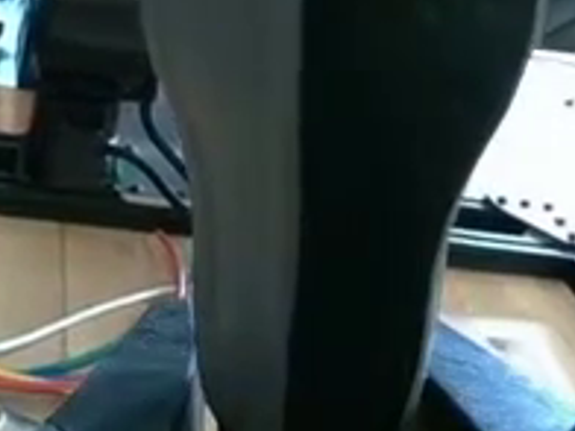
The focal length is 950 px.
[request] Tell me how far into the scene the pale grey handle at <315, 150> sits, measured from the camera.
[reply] 71 millimeters
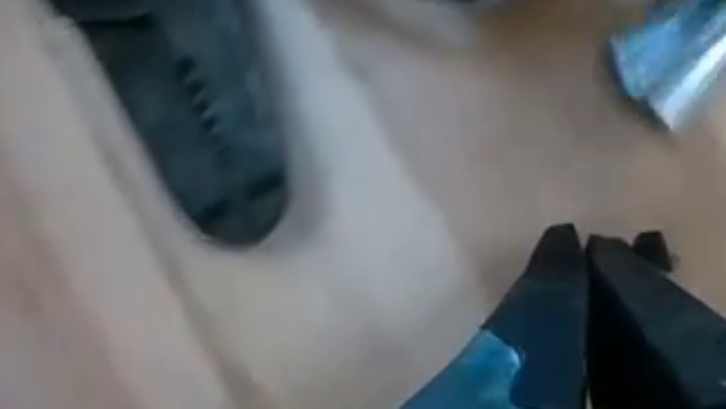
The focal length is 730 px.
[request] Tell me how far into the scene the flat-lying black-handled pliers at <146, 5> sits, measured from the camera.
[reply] 123 millimeters
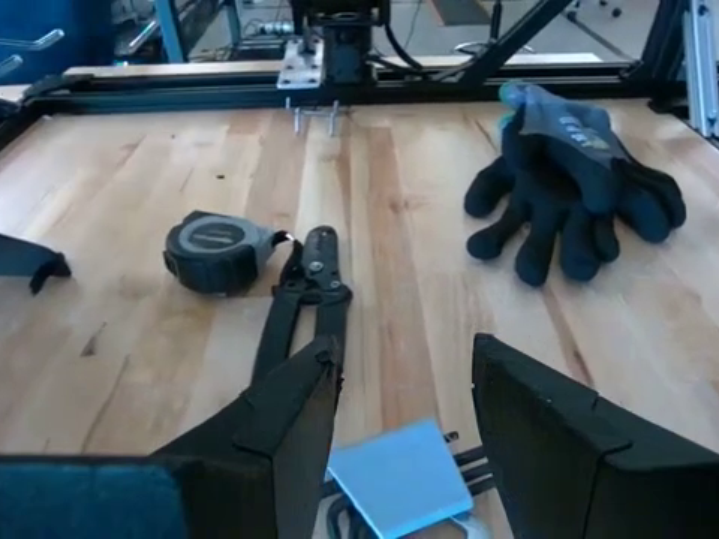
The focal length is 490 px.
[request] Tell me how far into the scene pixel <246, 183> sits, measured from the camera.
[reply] 435 millimeters
